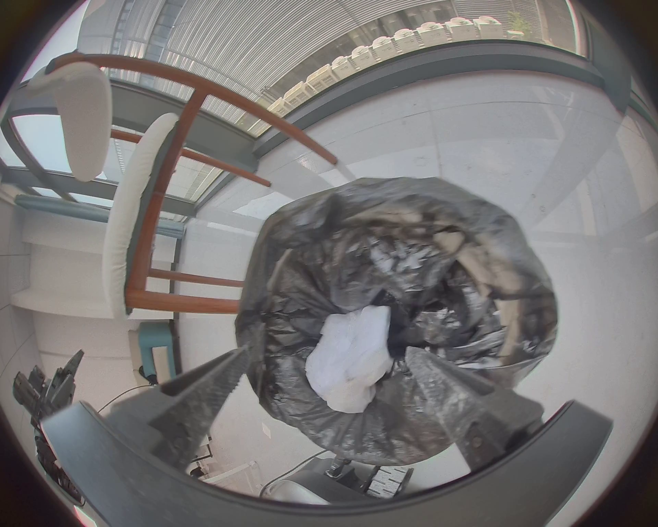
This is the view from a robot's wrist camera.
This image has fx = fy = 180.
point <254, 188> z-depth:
0.787 metres
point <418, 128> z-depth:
0.333 metres
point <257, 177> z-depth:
0.629 metres
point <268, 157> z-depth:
0.744 metres
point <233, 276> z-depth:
0.828 metres
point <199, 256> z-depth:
1.318 metres
